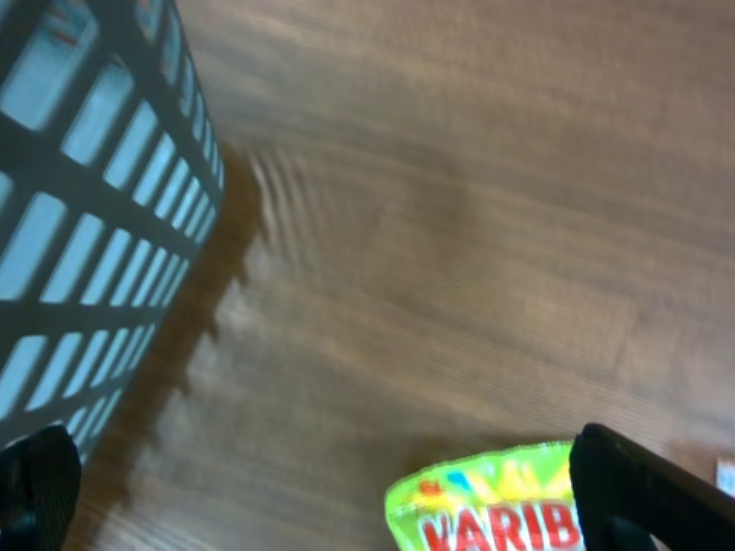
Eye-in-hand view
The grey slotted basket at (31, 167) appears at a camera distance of 12.1 cm.
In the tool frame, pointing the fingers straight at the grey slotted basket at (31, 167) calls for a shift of 7.2 cm to the left and 4.3 cm up.
